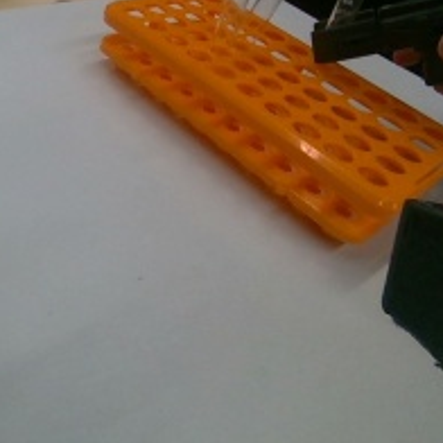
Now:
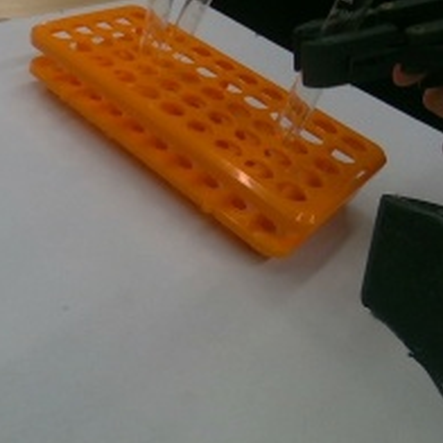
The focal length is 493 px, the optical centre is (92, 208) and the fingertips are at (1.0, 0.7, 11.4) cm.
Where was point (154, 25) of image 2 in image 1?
[230, 9]
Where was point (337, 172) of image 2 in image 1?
[419, 161]
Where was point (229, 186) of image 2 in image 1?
[306, 169]
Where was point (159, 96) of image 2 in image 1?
[234, 76]
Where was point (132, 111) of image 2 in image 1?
[208, 90]
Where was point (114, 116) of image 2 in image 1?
[185, 96]
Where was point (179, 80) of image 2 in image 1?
[254, 62]
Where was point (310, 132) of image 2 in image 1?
[389, 120]
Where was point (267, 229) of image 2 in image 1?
[342, 214]
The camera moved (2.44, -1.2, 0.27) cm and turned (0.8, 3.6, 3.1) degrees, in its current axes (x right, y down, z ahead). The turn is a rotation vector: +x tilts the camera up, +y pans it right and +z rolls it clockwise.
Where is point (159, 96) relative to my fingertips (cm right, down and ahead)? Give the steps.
Match in image 1: (234, 76)
Lens distortion: small
Corrected for the turn = (234, 76) rotated by (-0.8, -3.6, -3.1) degrees = (194, 79)
Parallax in x = 194 − 159 = 35 px
Pixels from centre = 194 − 92 = 102 px
Depth = (focal length × move right − pixels from centre × move ahead) ÷ parallax = (493 × 2.44 − 102 × 0.27) ÷ 35 = (1202.92 − 27.54) ÷ 35 = 1175.38 ÷ 35 = 33.6 cm
Right of the camera = (x − centre x) × depth ÷ focal length = (159 − 92) × 33.6 ÷ 493 = 4.6 cm
Down from the camera = (y − centre y) × depth ÷ focal length = (96 − 208) × 33.6 ÷ 493 = -7.6 cm
Offset = (right, down, depth) − fingertips = (4.6, -7.6, 33.6) − (1.0, 0.7, 11.4) = (3.6, -8.3, 22.2) cm
Would the fingertips close on that exact spot? no
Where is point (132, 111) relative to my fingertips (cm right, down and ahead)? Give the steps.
Match in image 1: (208, 90)
Lens distortion: small
Corrected for the turn = (208, 90) rotated by (-0.8, -3.6, -3.1) degrees = (169, 93)
Parallax in x = 169 − 132 = 37 px
Pixels from centre = 169 − 92 = 77 px
Depth = (focal length × move right − pixels from centre × move ahead) ÷ parallax = (493 × 2.44 − 77 × 0.27) ÷ 37 = (1202.92 − 20.79) ÷ 37 = 1182.13 ÷ 37 = 31.9 cm
Right of the camera = (x − centre x) × depth ÷ focal length = (132 − 92) × 31.9 ÷ 493 = 2.6 cm
Down from the camera = (y − centre y) × depth ÷ focal length = (111 − 208) × 31.9 ÷ 493 = -6.3 cm
Offset = (right, down, depth) − fingertips = (2.6, -6.3, 31.9) − (1.0, 0.7, 11.4) = (1.6, -7.0, 20.5) cm
Would the fingertips close on that exact spot? no
